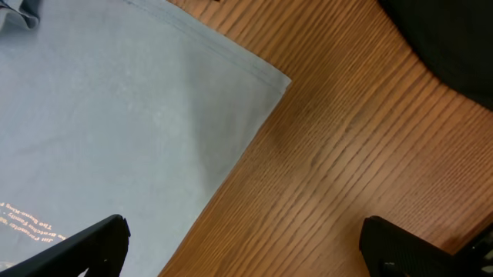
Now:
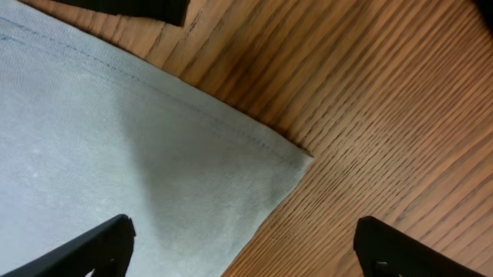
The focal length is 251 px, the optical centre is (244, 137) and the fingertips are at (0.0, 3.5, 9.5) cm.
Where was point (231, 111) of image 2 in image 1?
[243, 50]
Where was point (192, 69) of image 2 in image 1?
[223, 25]
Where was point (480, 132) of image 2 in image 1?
[388, 69]
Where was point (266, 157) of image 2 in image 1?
[263, 79]
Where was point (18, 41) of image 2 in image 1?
[135, 5]
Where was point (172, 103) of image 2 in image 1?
[211, 44]
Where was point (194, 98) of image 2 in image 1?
[223, 42]
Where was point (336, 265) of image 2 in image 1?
[309, 165]
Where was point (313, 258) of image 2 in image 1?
[293, 158]
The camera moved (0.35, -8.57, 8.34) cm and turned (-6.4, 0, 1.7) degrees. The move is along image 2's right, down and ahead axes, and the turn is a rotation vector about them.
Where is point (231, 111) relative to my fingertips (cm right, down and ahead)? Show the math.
In image 1: (243, 50)
Lens distortion: small
Corrected for the turn = (243, 50) rotated by (6.4, 0, -1.7) degrees = (240, 17)
Parallax in y = 17 - 111 = -94 px
Pixels from centre = 17 - 137 = -120 px
Depth = (focal length * move down - pixels from centre * move ahead) / parallax = (251 * (-8.57) - (-120) * 8.34) / (-94) = (-2151.07 - (-1000.8)) / (-94) = -1150.27 / (-94) = 12.2 cm
Right of the camera = (x - centre x) * depth / focal length = (231 - 244) * 12.2 / 251 = -0.6 cm
Down from the camera = (y - centre y) * depth / focal length = (111 - 137) * 12.2 / 251 = -1.3 cm
From the fingertips = (right, down, depth) - fingertips = (-0.6, -1.3, 12.2) - (0.0, 3.5, 9.5) = (-0.6, -4.8, 2.7) cm
Would closing now pinch that exact spot? no
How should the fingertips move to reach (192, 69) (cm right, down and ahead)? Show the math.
In image 1: (223, 25)
Lens distortion: small
Corrected for the turn = (223, 25) rotated by (6.4, 0, -1.7) degrees = (218, -10)
Parallax in y = -10 - 69 = -79 px
Pixels from centre = -10 - 137 = -147 px
Depth = (focal length * move down - pixels from centre * move ahead) / parallax = (251 * (-8.57) - (-147) * 8.34) / (-79) = (-2151.07 - (-1225.98)) / (-79) = -925.09 / (-79) = 11.7 cm
Right of the camera = (x - centre x) * depth / focal length = (192 - 244) * 11.7 / 251 = -2.4 cm
Down from the camera = (y - centre y) * depth / focal length = (69 - 137) * 11.7 / 251 = -3.2 cm
From the fingertips = (right, down, depth) - fingertips = (-2.4, -3.2, 11.7) - (0.0, 3.5, 9.5) = (-2.4, -6.7, 2.2) cm
Would closing now pinch that exact spot? no
